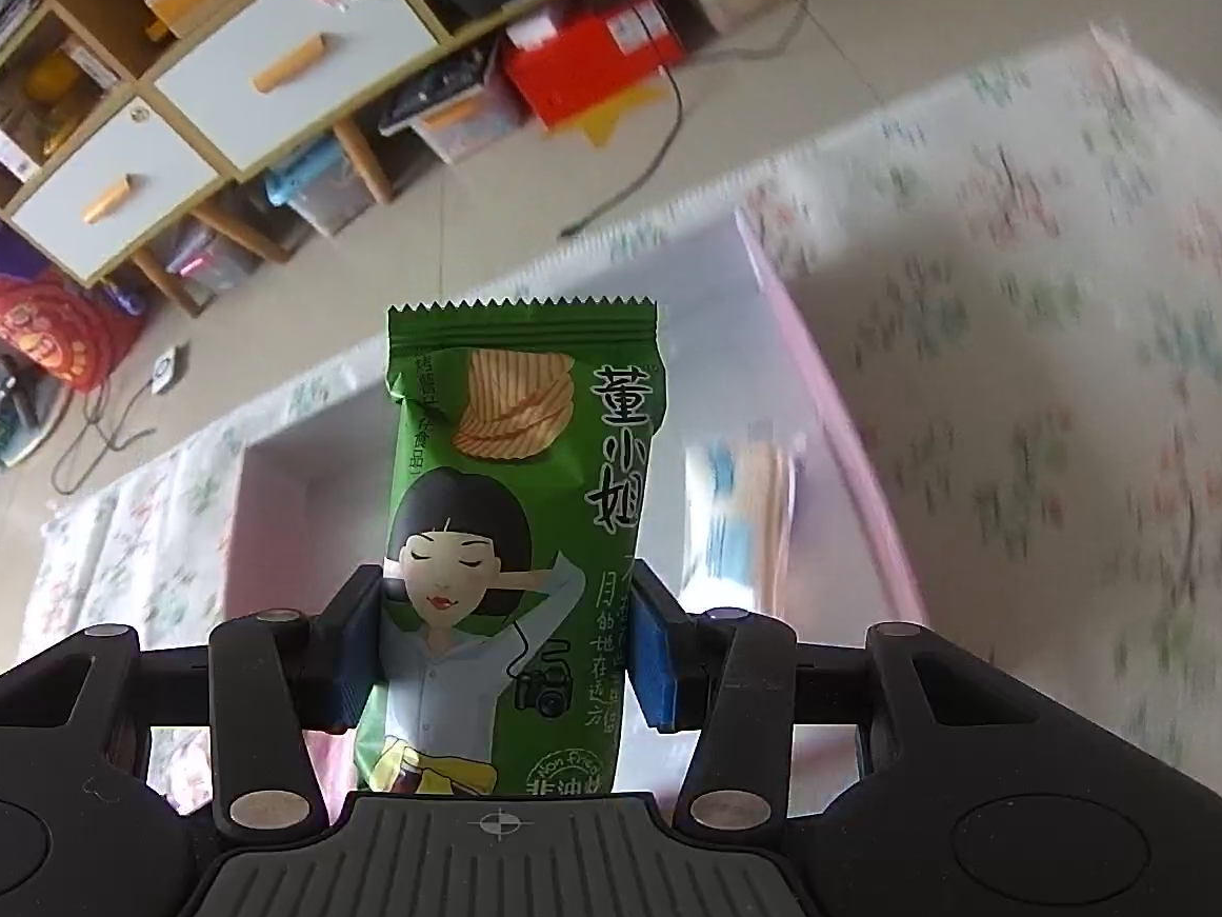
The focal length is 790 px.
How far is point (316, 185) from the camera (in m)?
1.132
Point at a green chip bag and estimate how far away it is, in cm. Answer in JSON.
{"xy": [518, 539], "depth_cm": 10.9}
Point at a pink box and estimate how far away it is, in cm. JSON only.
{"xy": [829, 406], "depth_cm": 23.3}
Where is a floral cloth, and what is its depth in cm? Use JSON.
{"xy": [1113, 350], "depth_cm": 20.9}
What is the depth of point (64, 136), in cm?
102.9
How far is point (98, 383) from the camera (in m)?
1.402
